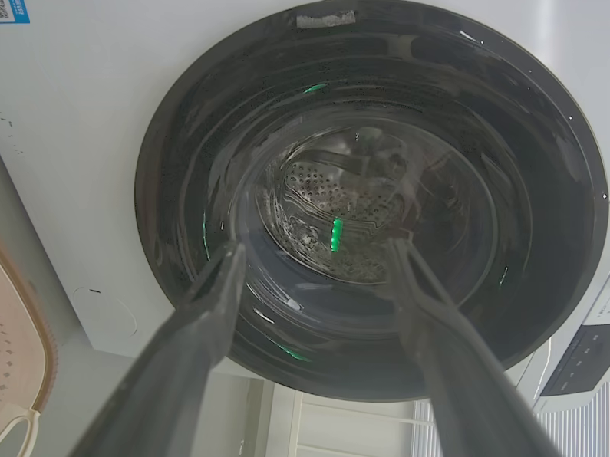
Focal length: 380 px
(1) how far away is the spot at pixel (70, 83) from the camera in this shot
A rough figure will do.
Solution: 414 millimeters
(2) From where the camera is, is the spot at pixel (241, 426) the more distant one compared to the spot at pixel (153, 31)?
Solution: yes
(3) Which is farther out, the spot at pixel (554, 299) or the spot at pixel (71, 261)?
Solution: the spot at pixel (71, 261)
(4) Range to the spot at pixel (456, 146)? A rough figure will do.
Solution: 346 millimeters
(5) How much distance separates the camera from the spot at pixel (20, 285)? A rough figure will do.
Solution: 393 millimeters
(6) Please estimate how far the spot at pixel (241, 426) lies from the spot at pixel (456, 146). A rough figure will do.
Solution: 1349 millimeters
